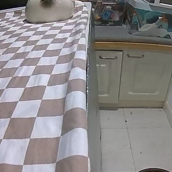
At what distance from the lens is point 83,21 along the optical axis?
2.182 feet

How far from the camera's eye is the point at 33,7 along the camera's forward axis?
27.60 inches

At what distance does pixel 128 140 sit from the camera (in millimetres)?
1243

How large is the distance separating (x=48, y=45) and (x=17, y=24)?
0.978 ft

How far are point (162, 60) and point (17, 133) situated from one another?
1186 millimetres

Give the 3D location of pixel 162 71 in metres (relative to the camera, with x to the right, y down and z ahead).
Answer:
(0.493, -0.112, 1.319)

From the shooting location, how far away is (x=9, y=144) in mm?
242

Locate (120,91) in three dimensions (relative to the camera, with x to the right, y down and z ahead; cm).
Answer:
(23.5, 3.5, 141.7)

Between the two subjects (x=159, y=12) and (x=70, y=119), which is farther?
(x=159, y=12)

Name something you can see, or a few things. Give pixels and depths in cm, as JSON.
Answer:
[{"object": "cream cabinet", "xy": [135, 79], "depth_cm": 136.0}, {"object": "cat-faced ceramic dish", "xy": [49, 6], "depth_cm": 69.5}]

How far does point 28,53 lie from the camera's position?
0.481 meters

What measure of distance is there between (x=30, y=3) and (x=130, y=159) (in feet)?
3.123

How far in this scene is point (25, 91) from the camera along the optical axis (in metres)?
0.343

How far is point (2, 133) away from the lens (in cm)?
26.0

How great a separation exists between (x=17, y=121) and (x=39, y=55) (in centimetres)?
22.2

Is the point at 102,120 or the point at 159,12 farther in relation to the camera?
the point at 102,120

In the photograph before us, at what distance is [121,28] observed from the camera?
1.328 metres

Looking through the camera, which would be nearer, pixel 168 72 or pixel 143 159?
pixel 143 159
